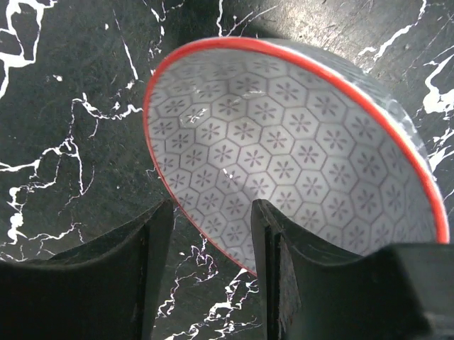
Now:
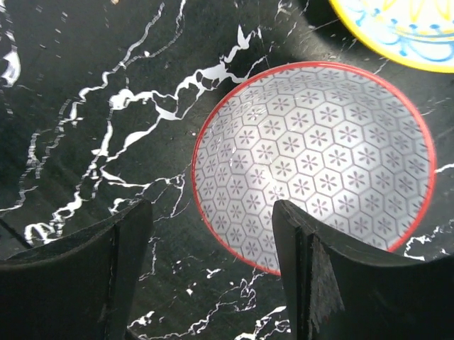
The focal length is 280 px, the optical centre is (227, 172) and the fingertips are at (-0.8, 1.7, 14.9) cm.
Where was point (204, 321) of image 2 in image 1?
[170, 300]
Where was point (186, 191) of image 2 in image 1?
[84, 158]
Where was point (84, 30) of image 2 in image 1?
out of view
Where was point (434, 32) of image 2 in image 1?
out of view
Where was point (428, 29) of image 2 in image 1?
out of view
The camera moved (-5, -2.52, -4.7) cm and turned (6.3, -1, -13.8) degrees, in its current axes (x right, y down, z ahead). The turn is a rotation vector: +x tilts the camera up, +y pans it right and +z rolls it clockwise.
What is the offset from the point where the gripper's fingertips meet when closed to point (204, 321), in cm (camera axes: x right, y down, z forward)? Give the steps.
Match in image 1: (170, 300)
Lens distortion: small
Without the rotation = (170, 300) rotated by (-6.3, 1, 13.8) degrees = (138, 320)
Shift in x = 138 - 204 = -66 px
Pixels from centre = 138 - 227 = -89 px
Depth = (focal length * move right - pixels from centre * move ahead) / shift = (280 * (-5) - (-89) * (-4.7)) / (-66) = (-1400 - 418.3) / (-66) = -1818.3 / (-66) = 27.6 cm
Right of the camera = (x - centre x) * depth / focal length = (204 - 227) * 27.6 / 280 = -2.3 cm
Down from the camera = (y - centre y) * depth / focal length = (321 - 172) * 27.6 / 280 = 14.7 cm
From the fingertips = (right, down, depth) - fingertips = (-2.3, 14.7, 27.6) - (-0.8, 1.7, 14.9) = (-1.5, 13.0, 12.7) cm
Between the fingers? no
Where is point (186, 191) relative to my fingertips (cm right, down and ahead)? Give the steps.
Match in image 1: (84, 158)
Lens distortion: small
Without the rotation = (84, 158) rotated by (-6.3, 1, 13.8) degrees = (95, 156)
Shift in x = 95 - 186 = -91 px
Pixels from centre = 95 - 227 = -132 px
Depth = (focal length * move right - pixels from centre * move ahead) / shift = (280 * (-5) - (-132) * (-4.7)) / (-91) = (-1400 - 620.4) / (-91) = -2020.4 / (-91) = 22.2 cm
Right of the camera = (x - centre x) * depth / focal length = (186 - 227) * 22.2 / 280 = -3.3 cm
Down from the camera = (y - centre y) * depth / focal length = (191 - 172) * 22.2 / 280 = 1.5 cm
From the fingertips = (right, down, depth) - fingertips = (-3.3, 1.5, 22.2) - (-0.8, 1.7, 14.9) = (-2.5, -0.2, 7.3) cm
Between the fingers? no
